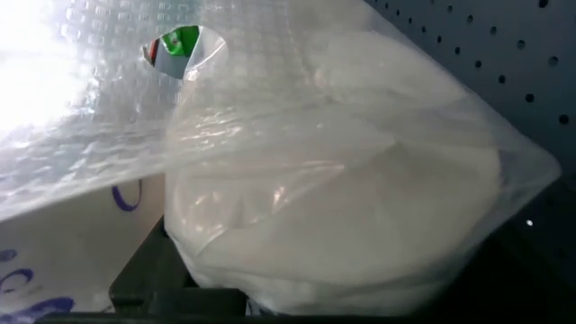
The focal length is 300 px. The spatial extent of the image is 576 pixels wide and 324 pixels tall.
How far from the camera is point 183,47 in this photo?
45.6 centimetres
